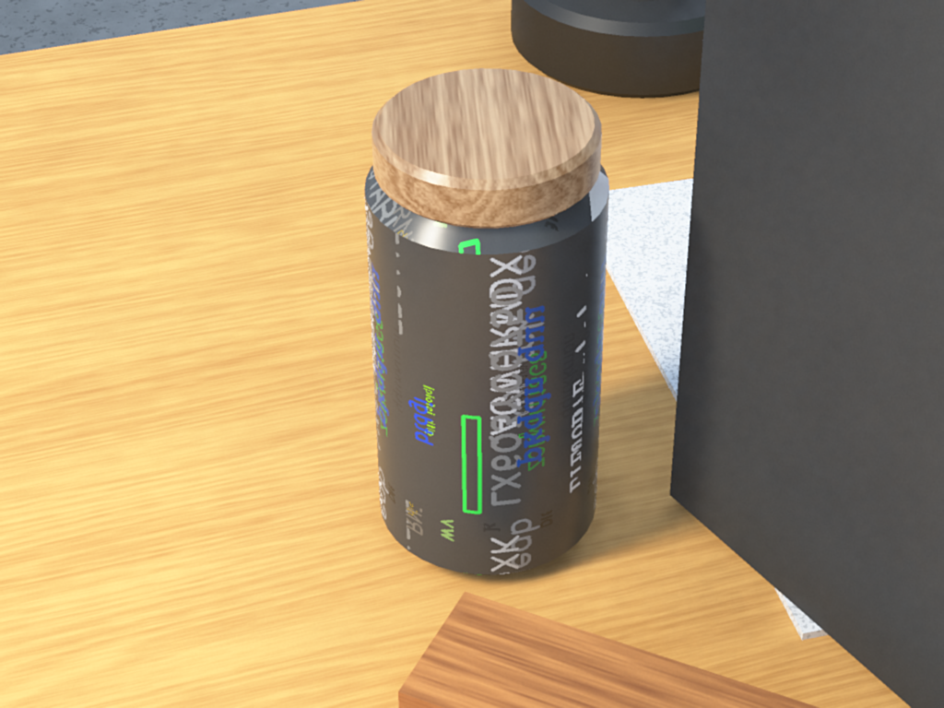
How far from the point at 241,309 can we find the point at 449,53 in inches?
7.89

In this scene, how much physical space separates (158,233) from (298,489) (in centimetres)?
15.9

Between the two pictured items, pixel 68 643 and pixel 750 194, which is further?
pixel 68 643

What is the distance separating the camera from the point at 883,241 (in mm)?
469

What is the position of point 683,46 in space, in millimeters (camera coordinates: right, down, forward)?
(86, -125, 782)

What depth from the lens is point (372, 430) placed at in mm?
629

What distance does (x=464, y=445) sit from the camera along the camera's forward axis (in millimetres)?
537

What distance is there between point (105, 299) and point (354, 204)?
0.106m

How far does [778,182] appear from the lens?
0.496 m

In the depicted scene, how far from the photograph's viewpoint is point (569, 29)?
0.786m

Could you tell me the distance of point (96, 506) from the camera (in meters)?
0.601

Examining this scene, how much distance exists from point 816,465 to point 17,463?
0.846ft

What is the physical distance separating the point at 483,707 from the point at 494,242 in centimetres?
12.1

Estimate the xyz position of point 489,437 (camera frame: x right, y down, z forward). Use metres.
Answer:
(0.005, 0.023, 0.534)

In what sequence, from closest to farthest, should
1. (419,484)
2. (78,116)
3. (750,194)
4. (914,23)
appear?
(914,23) → (750,194) → (419,484) → (78,116)

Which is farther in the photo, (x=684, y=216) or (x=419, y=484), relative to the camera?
(x=684, y=216)

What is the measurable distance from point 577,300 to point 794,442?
73 mm

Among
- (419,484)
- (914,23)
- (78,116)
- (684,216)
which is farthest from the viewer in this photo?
(78,116)

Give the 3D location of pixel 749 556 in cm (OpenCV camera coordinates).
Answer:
(8.3, 6.0, 57.2)

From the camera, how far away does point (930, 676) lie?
51.6 cm

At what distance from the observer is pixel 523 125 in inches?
20.03

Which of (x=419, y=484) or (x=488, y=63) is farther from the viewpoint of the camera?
(x=488, y=63)

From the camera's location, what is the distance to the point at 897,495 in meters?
0.500
